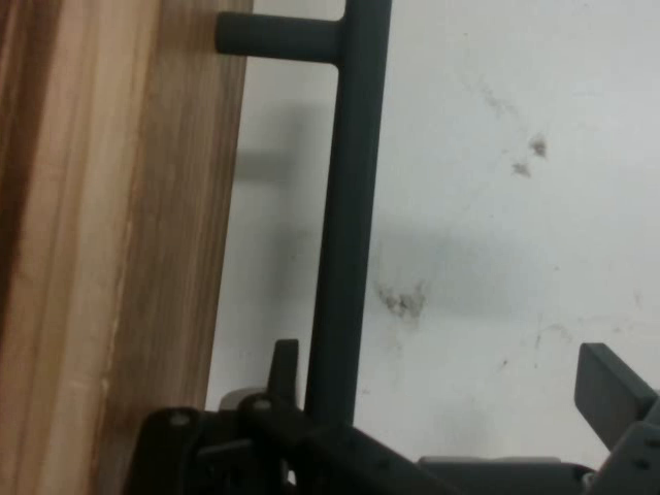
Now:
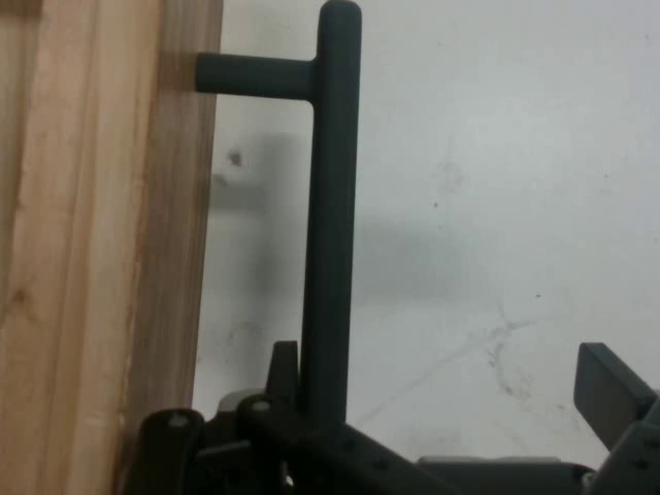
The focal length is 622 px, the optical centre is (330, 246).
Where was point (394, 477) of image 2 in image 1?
on the gripper
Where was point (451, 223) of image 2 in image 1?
out of view
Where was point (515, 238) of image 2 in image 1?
out of view
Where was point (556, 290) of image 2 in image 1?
out of view
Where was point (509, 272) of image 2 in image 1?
out of view
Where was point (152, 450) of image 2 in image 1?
on the gripper
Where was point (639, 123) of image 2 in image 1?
out of view
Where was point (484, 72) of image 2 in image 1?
out of view
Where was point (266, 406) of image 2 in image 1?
on the gripper
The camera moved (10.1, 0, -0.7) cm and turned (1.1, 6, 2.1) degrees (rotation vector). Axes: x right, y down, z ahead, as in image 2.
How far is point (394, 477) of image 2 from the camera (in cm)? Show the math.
Same point in image 1: it moves with the camera, so can't triangulate
Estimated depth ~ 9.8 cm
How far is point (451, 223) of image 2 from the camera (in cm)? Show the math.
Same point in image 1: out of view, so can't triangulate
Estimated depth ~ 28.1 cm
